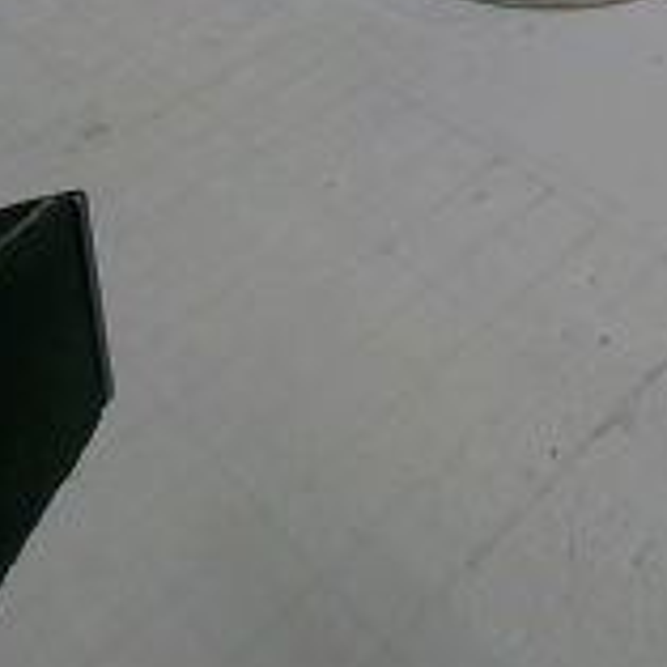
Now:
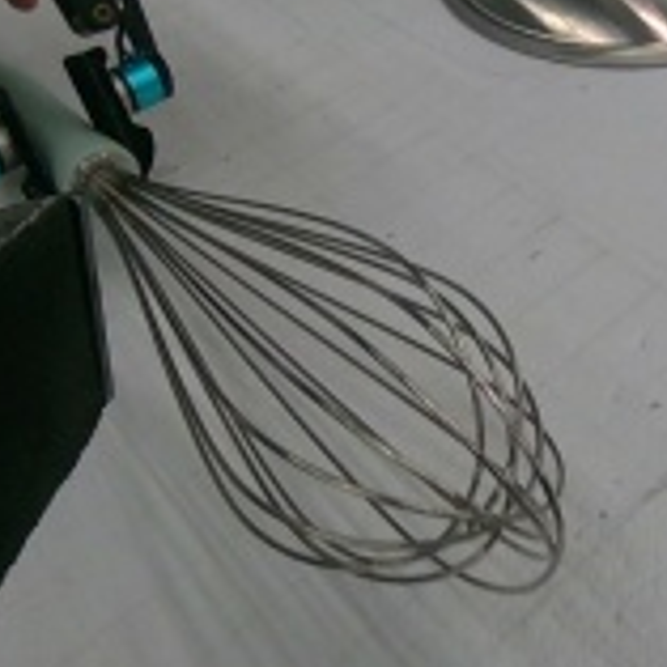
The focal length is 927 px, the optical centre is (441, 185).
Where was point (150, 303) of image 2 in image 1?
hidden
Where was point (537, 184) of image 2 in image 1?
[481, 127]
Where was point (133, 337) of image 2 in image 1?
hidden
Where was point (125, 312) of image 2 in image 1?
hidden
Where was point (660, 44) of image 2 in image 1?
out of view
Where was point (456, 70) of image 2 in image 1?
[396, 17]
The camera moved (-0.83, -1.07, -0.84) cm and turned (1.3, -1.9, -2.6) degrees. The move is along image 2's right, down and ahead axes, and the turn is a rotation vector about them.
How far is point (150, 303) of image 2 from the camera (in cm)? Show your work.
Same point in image 1: hidden, so can't triangulate
Depth ≈ 26.2 cm
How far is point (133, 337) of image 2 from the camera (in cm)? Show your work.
Same point in image 1: hidden, so can't triangulate
Depth ≈ 25.8 cm
